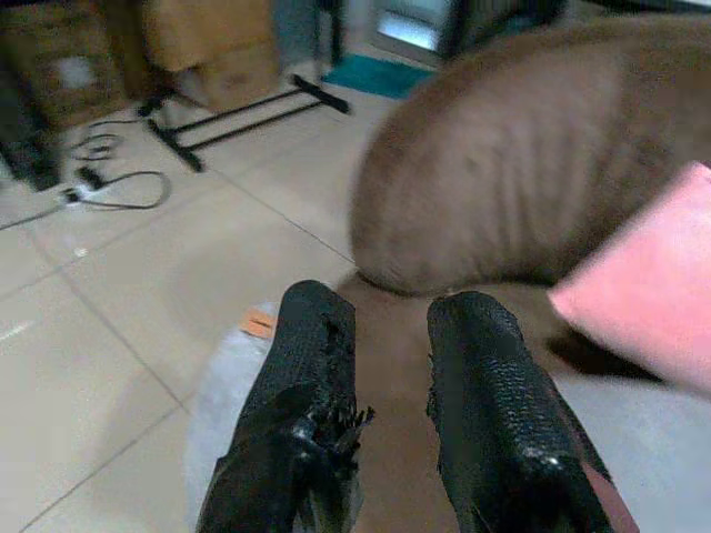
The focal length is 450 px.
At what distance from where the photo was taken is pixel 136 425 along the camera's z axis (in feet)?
2.96

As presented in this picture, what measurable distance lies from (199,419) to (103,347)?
556mm

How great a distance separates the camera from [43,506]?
31.79 inches

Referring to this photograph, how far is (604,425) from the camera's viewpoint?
0.36 meters

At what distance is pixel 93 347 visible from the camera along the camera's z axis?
101.1cm

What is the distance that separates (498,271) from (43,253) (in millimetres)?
1164

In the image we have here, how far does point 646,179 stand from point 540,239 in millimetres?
143

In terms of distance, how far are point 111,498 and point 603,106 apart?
1.01 metres

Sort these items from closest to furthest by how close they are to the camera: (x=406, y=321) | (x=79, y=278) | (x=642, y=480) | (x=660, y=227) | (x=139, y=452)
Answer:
(x=642, y=480) < (x=660, y=227) < (x=406, y=321) < (x=139, y=452) < (x=79, y=278)

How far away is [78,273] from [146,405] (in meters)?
0.45

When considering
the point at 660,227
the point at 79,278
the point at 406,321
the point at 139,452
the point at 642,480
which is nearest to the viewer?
the point at 642,480

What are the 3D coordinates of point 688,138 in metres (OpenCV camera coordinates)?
(0.395, -0.148, 0.540)

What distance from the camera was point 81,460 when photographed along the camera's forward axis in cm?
85.7

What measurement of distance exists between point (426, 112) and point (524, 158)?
139mm

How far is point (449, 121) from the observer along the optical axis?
21.55 inches

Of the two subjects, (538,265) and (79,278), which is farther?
(79,278)

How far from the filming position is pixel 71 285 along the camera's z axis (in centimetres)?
112.5

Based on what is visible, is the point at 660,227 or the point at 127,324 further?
the point at 127,324

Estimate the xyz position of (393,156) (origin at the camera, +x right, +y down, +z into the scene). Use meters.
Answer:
(0.045, -0.130, 0.558)

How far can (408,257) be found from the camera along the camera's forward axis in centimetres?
60.6

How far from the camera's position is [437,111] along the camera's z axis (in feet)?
1.81

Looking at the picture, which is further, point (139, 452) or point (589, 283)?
point (139, 452)

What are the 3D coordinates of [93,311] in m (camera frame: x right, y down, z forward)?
(-0.627, 0.118, 1.075)
